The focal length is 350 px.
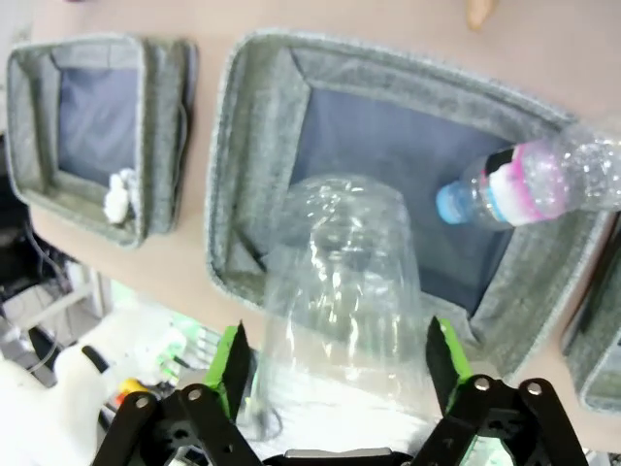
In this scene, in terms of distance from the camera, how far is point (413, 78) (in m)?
0.254

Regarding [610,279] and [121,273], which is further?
[121,273]

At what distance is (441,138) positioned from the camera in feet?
0.880

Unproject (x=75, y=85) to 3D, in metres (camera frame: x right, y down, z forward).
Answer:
(-0.316, -0.214, 0.377)

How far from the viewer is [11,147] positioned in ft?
1.192

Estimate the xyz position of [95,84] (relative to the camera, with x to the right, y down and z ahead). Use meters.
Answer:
(-0.271, -0.202, 0.365)

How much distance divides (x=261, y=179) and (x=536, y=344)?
27.3 centimetres

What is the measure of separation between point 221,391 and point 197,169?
30.1 cm

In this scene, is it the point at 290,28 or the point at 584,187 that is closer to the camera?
the point at 584,187

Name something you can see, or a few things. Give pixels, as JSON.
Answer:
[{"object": "cup", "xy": [344, 292]}]

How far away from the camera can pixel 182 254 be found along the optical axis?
41.3cm

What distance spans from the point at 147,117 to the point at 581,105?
1.238 feet

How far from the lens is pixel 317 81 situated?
282 mm

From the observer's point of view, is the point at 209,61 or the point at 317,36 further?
the point at 209,61

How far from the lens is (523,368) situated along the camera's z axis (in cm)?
22.8

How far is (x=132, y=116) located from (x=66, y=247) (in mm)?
294

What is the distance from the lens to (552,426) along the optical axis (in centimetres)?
7.3

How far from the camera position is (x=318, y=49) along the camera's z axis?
0.849 feet
